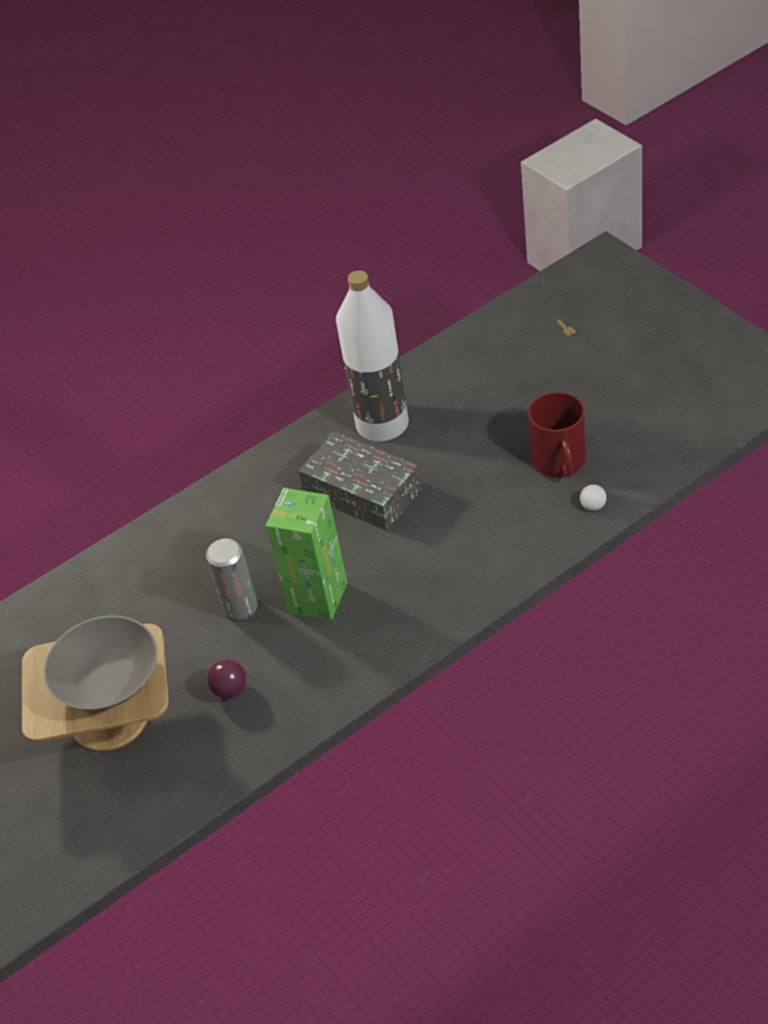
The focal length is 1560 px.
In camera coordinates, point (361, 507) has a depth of 8.0 ft.
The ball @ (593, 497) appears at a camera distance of 7.8 ft.
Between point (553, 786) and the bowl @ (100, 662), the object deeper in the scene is point (553, 786).
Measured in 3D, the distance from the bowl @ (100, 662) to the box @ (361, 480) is 1.7 ft.
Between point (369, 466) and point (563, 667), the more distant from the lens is point (563, 667).
